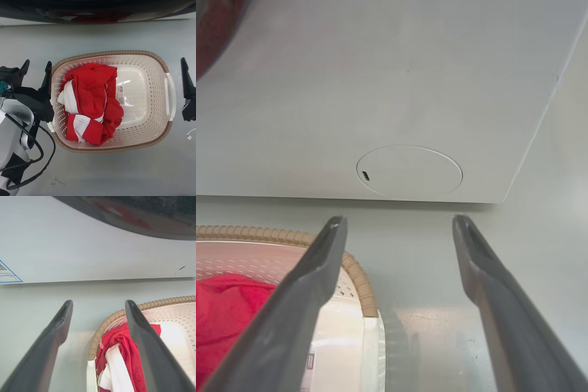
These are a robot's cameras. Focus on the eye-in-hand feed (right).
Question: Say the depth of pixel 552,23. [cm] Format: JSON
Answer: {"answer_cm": 16.5}

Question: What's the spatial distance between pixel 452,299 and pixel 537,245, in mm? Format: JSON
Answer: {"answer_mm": 144}

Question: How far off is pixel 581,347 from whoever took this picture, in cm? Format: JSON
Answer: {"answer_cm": 29.0}

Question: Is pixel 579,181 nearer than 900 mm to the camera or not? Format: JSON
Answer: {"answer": true}

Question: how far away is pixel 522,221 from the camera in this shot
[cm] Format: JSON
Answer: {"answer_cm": 37.6}

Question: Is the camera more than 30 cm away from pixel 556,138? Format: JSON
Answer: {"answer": true}

